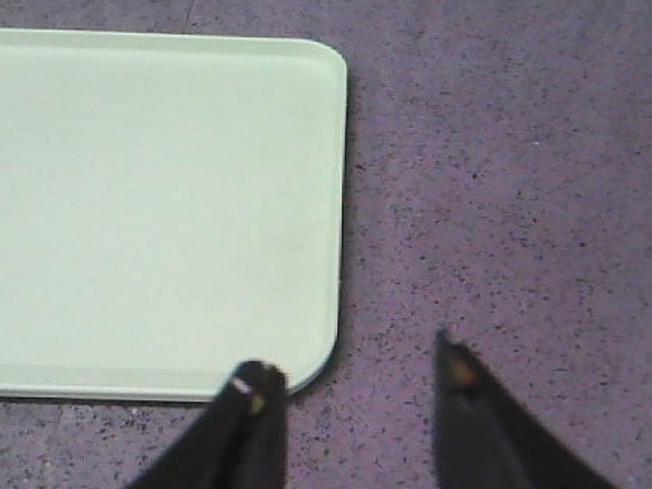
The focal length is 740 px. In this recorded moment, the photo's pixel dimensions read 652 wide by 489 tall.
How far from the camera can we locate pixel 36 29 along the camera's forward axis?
507 millimetres

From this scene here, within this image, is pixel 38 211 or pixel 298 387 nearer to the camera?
pixel 298 387

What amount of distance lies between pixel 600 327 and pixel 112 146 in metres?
0.27

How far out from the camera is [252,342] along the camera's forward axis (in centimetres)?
33.1

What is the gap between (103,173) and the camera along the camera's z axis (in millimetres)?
404

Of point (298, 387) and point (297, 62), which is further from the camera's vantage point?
point (297, 62)

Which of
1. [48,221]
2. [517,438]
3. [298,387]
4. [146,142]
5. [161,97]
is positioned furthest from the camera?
[161,97]

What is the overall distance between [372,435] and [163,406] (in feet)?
0.28

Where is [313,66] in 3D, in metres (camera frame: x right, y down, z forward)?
(-0.008, -0.114, 0.472)

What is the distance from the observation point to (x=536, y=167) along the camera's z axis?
0.41m

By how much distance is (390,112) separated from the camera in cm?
44.7

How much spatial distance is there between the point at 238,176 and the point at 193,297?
8.4 centimetres

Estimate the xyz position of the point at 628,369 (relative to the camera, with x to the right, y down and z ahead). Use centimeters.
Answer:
(13.1, 5.4, 32.3)

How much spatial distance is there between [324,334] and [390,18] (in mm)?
282

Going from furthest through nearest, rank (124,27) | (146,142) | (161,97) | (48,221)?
1. (124,27)
2. (161,97)
3. (146,142)
4. (48,221)

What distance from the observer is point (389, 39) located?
500 millimetres

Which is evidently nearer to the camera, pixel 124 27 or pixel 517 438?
pixel 517 438

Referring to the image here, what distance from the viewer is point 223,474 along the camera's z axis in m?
0.08

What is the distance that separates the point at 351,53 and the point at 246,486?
0.43 metres

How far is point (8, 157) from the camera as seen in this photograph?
1.346 ft

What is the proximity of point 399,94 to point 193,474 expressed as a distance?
0.40m

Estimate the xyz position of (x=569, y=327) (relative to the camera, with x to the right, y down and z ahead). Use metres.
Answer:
(0.111, 0.038, 0.339)

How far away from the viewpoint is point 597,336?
13.18 inches
